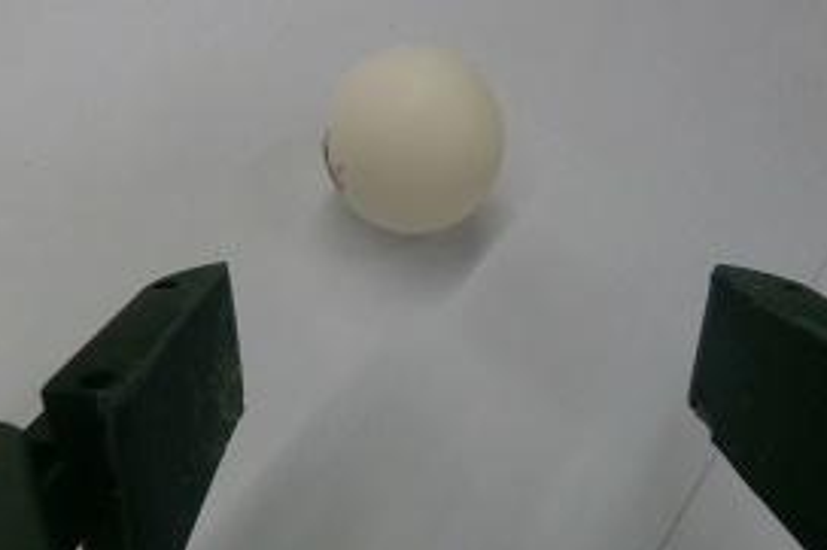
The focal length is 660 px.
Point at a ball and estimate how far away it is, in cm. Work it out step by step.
Location: (415, 138)
Endpoints: (413, 44), (413, 232)
Apparent size = 232 - 44 = 188 px
True size ≈ 3.8 cm
Depth = focal length * true size / apparent size = 660 * 3.8 / 188 = 13.3 cm
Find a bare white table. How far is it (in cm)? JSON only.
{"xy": [10, 183], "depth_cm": 15.4}
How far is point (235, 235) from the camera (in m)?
0.154
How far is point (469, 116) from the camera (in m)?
0.133
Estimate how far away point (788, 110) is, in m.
0.195
